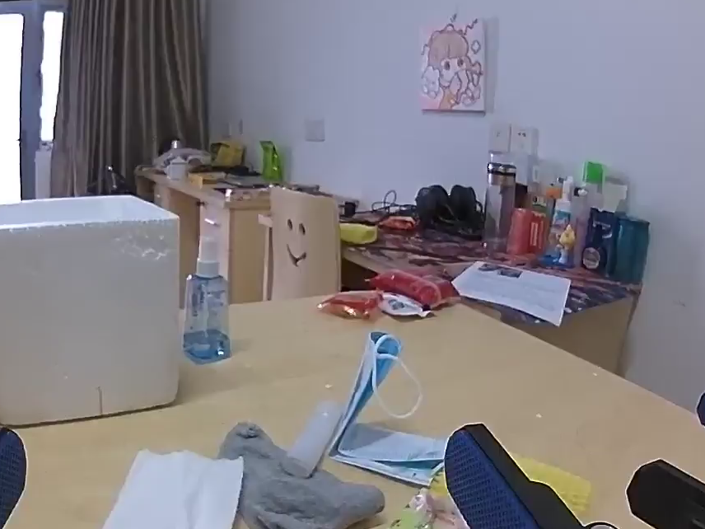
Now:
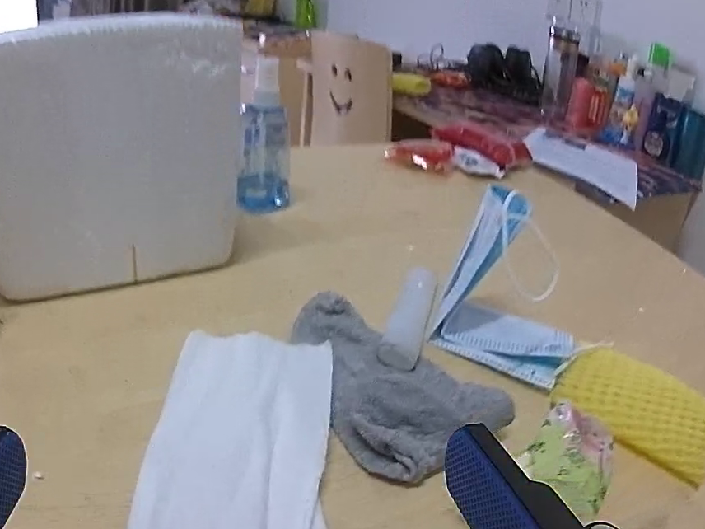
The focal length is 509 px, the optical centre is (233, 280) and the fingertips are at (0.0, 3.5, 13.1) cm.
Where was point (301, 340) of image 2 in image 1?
[223, 457]
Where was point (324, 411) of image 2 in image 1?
[233, 502]
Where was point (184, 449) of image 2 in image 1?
[129, 525]
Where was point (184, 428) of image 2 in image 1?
[130, 511]
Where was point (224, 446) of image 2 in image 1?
[158, 523]
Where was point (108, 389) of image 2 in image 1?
[75, 487]
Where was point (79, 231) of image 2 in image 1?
[58, 374]
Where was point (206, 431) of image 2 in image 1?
[145, 514]
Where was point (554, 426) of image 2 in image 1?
[412, 508]
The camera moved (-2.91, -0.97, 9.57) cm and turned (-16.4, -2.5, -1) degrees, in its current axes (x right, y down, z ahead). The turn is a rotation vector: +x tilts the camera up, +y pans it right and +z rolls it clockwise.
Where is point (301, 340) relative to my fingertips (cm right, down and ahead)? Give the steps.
In image 1: (223, 457)
Lens distortion: small
Corrected for the turn = (223, 457) rotated by (16.4, 2.5, 1) degrees = (244, 305)
Parallax in x = 244 - 301 = -57 px
Pixels from centre = 244 - 233 = 11 px
Depth = (focal length * move right - pixels from centre * move ahead) / parallax = (509 * (-2.91) - 11 * 9.57) / (-57) = (-1481.19 - 105.27) / (-57) = -1586.46 / (-57) = 27.8 cm
Right of the camera = (x - centre x) * depth / focal length = (301 - 233) * 27.8 / 509 = 3.7 cm
Down from the camera = (y - centre y) * depth / focal length = (340 - 280) * 27.8 / 509 = 3.3 cm
From the fingertips = (right, down, depth) - fingertips = (3.7, 3.3, 27.8) - (0.0, 3.5, 13.1) = (3.7, -0.2, 14.7) cm
If I closed now, would that point be between the fingertips? no
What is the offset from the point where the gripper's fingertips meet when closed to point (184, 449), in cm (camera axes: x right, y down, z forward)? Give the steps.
In image 1: (129, 525)
Lens distortion: too large to triangulate
Depth by eye: about 20.1 cm
Right of the camera: about -2.0 cm
Down from the camera: about 6.9 cm
From the fingertips = (right, down, depth) - fingertips = (-2.0, 6.9, 20.1) - (0.0, 3.5, 13.1) = (-2.0, 3.4, 7.0) cm
If I closed now, would that point be between the fingertips? no
